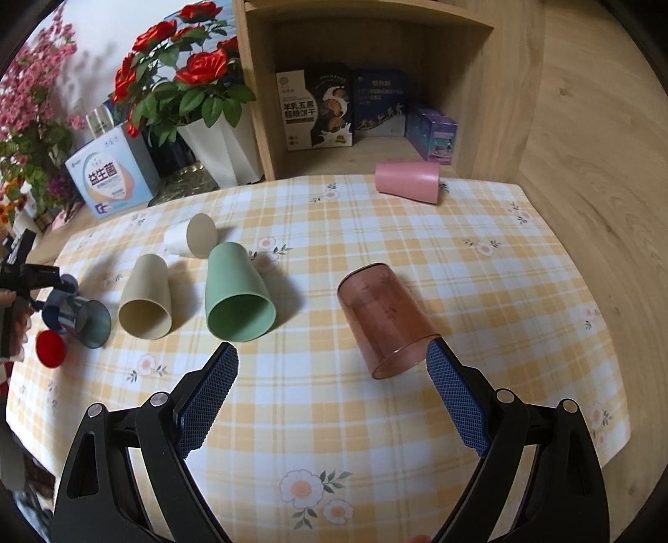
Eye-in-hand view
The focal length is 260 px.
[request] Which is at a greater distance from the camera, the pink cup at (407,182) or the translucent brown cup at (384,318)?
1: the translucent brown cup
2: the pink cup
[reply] 2
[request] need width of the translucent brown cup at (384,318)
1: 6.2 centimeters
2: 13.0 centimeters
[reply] 1
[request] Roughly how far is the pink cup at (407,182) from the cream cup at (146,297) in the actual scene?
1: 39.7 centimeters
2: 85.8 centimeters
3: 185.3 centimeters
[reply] 1
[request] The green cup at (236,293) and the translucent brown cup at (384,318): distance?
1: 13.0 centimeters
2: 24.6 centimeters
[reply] 1
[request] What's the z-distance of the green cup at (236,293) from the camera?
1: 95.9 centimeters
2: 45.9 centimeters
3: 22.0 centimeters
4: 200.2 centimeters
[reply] 3
